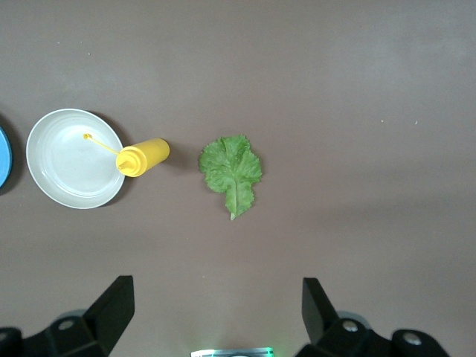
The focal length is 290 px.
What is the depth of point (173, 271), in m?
0.636
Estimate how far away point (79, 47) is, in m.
0.535
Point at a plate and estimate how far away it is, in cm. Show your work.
Position in the image: (71, 169)
Edge pixels: (72, 108), (77, 208)
Size in the image = √((77 − 72)² + (208 − 108)²) = 100 px
True size ≈ 20.0 cm
Depth = focal length × true size / size in the image = 290 × 20.0 / 100 = 58.0 cm
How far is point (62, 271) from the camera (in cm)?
64.5
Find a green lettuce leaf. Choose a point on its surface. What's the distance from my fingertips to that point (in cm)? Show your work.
Where the fingertips would meet: at (220, 284), depth ≈ 16.4 cm
Green lettuce leaf: at (228, 163), depth ≈ 56.3 cm
Forward = object depth − fingertip depth = 56.3 − 16.4 = 39.9 cm
Right of the fingertips ≈ -1.1 cm
Down from the fingertips ≈ -9.1 cm
Straight-line distance = √(forward² + right² + down²) = √(39.9² + (-1.1)² + (-9.1)²) = 40.9 cm
